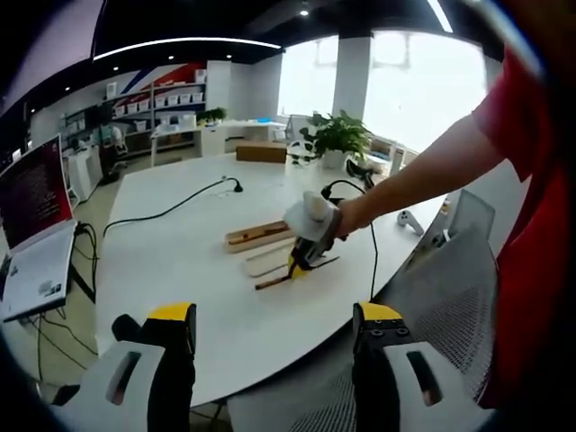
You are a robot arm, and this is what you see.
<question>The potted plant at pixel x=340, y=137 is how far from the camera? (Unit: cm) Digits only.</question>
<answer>98.5</answer>
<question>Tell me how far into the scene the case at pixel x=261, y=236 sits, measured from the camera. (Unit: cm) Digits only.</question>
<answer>49.6</answer>
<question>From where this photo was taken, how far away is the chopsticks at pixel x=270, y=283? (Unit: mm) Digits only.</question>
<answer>379</answer>
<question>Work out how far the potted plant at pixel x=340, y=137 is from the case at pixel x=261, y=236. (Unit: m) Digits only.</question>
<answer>0.808</answer>
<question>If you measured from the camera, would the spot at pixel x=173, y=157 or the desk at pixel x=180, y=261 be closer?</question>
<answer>desk at pixel x=180, y=261</answer>
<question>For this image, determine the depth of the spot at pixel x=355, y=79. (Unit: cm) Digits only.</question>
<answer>224.5</answer>
